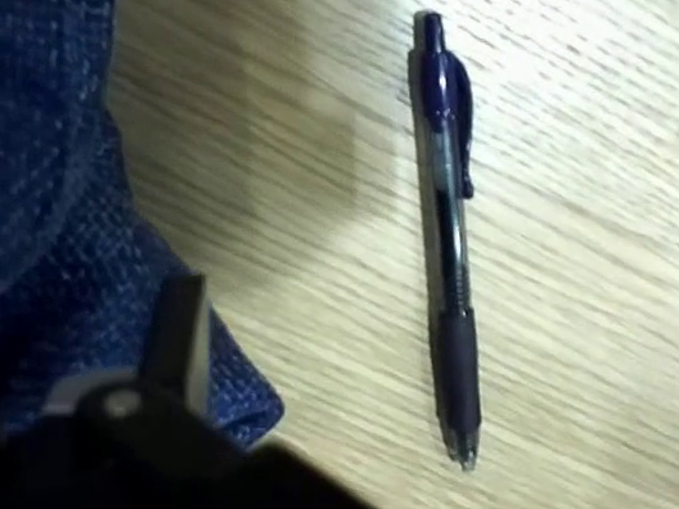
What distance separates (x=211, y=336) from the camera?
239 mm

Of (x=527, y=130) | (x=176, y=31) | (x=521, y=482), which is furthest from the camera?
(x=521, y=482)

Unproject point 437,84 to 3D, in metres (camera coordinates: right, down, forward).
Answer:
(0.028, -0.049, 0.270)

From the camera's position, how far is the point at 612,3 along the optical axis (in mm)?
280

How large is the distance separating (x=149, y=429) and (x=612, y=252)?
22.2 centimetres

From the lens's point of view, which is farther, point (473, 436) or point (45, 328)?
point (473, 436)

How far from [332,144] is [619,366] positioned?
122mm

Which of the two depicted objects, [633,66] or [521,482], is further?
[521,482]

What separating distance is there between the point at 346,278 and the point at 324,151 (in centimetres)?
4.1

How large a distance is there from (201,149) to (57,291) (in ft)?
0.25

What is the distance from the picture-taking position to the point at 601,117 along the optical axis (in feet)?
0.95

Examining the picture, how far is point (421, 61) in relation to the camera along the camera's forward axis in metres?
0.27

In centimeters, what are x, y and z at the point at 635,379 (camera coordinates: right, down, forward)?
(9.7, 4.1, 31.8)

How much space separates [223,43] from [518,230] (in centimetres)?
10.8

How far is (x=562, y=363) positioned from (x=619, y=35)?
0.344 feet

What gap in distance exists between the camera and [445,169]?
0.28 m

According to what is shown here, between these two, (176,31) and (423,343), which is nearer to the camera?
(176,31)

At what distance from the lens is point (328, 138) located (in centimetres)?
27.6

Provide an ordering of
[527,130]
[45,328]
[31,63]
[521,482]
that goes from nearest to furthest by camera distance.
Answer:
1. [31,63]
2. [45,328]
3. [527,130]
4. [521,482]

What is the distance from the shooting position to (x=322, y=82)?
0.889ft

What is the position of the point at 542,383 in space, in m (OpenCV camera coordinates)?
(0.065, 0.041, 0.313)

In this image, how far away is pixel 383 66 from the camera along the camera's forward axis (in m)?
0.27

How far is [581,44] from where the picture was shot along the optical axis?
0.28 metres
